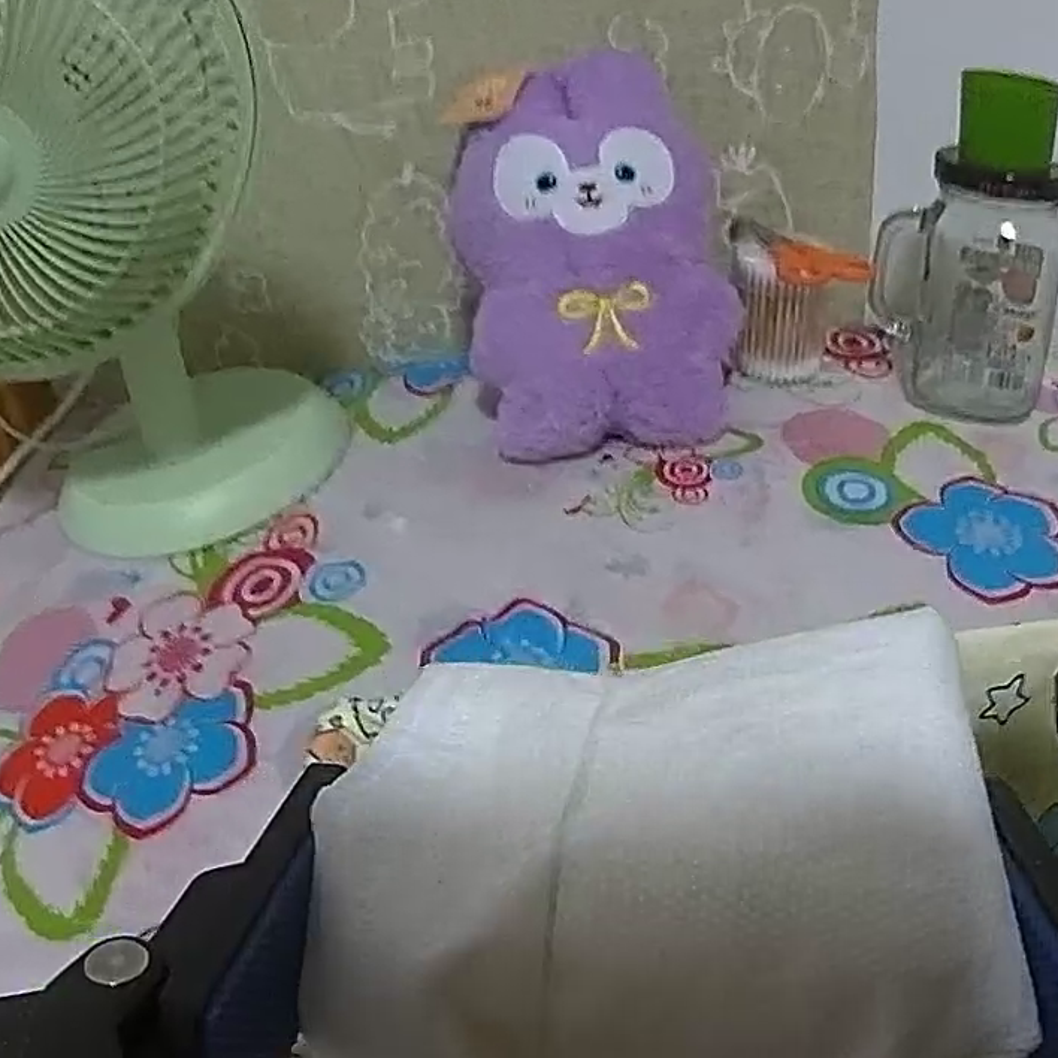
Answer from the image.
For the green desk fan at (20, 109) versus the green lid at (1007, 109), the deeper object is the green lid.
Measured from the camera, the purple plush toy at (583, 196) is forty-three centimetres away.
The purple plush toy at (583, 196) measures twelve centimetres across.
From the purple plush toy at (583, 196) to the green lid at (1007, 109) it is twenty-one centimetres.
